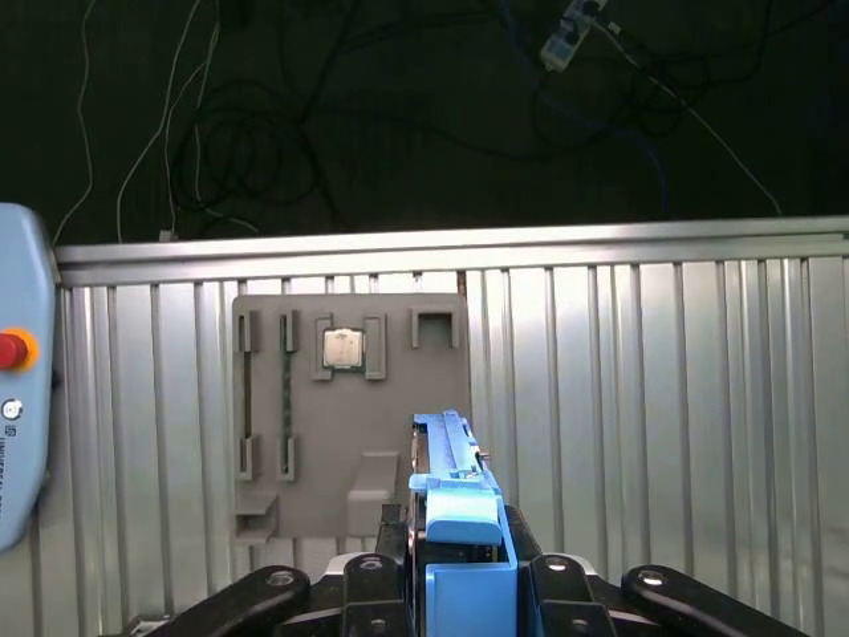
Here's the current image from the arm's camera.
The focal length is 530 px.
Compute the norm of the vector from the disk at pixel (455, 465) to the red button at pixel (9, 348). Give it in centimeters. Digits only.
43.6

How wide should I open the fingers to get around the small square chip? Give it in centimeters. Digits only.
3.5

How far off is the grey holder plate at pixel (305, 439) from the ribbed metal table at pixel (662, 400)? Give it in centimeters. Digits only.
32.7

